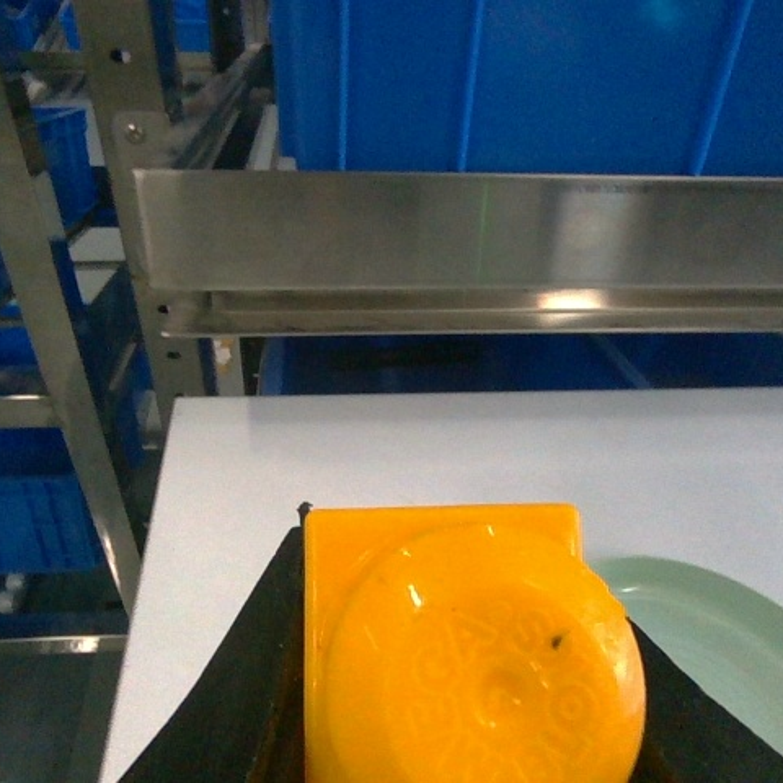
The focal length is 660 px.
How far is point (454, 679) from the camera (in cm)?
6.2
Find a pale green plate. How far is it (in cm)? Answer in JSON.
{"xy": [757, 651], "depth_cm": 33.2}
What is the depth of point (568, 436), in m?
0.467
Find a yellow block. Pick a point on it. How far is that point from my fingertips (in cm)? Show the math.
Where the fingertips would meet: at (408, 556), depth ≈ 10.0 cm
Yellow block: at (470, 645), depth ≈ 6.3 cm
Forward = object depth - fingertip depth = 6.3 - 10.0 = -3.7 cm
Right of the fingertips ≈ 0.3 cm
Down from the fingertips ≈ 0.0 cm
Distance = sqrt(forward^2 + right^2 + down^2) = sqrt((-3.7)^2 + 0.3^2 + 0.0^2) = 3.7 cm
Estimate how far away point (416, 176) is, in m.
0.338
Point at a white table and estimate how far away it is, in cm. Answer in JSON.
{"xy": [503, 451], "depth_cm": 45.4}
